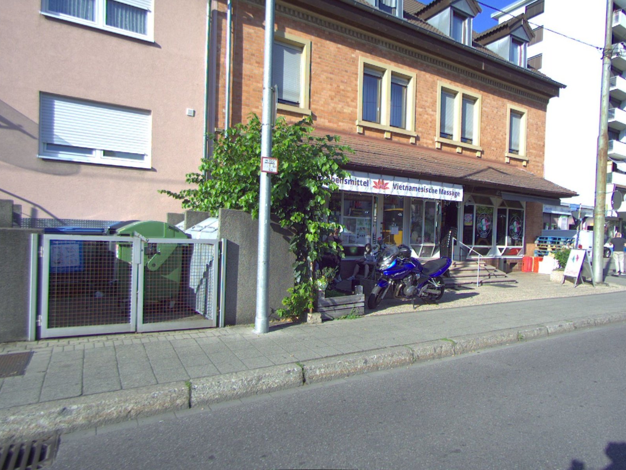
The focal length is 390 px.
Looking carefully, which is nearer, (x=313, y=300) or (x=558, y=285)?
(x=313, y=300)

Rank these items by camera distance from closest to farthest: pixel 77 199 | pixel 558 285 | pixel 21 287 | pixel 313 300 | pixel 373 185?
1. pixel 21 287
2. pixel 313 300
3. pixel 77 199
4. pixel 373 185
5. pixel 558 285

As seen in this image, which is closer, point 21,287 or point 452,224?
point 21,287

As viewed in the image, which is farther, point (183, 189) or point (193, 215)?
point (183, 189)

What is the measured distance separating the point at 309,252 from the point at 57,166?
587 centimetres

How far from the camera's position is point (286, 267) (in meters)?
6.18

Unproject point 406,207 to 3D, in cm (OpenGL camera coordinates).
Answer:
(310, 88, -1280)

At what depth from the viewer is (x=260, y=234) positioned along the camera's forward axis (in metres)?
5.27

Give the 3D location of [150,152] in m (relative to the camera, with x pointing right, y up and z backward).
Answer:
(-3.74, 1.83, -8.94)

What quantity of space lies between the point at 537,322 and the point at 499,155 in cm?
1064

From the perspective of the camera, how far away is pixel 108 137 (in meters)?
8.59

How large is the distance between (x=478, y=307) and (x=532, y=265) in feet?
34.1

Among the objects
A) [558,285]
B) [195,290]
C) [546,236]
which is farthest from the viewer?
[546,236]

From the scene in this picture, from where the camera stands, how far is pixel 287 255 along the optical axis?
615 centimetres

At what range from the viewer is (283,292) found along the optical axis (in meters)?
6.14

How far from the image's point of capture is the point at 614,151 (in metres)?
33.6

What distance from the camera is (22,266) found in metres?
4.49

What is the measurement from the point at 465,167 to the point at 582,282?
506 centimetres

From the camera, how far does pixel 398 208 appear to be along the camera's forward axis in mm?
13130

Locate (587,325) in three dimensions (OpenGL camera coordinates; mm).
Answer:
(5021, -1593, -6973)

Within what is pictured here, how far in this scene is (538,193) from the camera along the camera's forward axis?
15.5 meters

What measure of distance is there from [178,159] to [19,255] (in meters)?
5.14

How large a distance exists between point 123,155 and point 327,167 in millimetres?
5270
